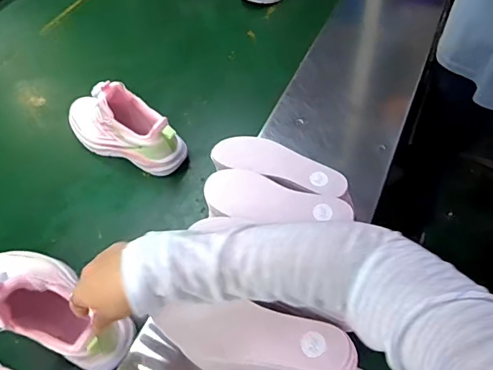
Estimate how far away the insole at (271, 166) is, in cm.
64.9
